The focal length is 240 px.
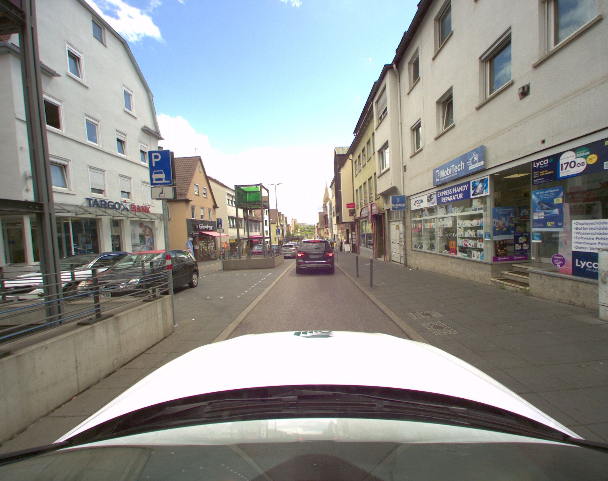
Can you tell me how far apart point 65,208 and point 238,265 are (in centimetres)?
889

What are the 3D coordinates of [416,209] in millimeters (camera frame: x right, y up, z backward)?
(5303, 1406, -10839)

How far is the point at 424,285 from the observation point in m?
6.98

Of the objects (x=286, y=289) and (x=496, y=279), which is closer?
(x=496, y=279)

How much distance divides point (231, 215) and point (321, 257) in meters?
29.2

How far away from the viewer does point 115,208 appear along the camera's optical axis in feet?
47.2

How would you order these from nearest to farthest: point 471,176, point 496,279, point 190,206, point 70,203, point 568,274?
1. point 568,274
2. point 496,279
3. point 471,176
4. point 70,203
5. point 190,206

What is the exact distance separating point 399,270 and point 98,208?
1622 cm

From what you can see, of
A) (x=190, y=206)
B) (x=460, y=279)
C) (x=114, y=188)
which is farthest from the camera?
(x=190, y=206)

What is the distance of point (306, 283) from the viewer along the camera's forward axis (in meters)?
9.00

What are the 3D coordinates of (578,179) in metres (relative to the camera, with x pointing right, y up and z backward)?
(5.84, 1.27, -4.84)

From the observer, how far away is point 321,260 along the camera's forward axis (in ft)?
35.9

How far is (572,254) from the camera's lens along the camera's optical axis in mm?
4113

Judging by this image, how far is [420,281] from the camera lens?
7.64 metres

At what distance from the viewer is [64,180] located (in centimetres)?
1266

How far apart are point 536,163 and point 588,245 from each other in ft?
6.06

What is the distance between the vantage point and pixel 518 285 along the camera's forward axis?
5.21 m

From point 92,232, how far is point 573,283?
22.9 m

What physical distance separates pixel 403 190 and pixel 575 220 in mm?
7061

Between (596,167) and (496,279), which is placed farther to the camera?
(496,279)

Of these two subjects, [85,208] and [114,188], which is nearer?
[85,208]

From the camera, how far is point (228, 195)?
120 ft

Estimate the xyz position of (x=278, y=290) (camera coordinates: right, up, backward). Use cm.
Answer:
(-82, -160, -766)
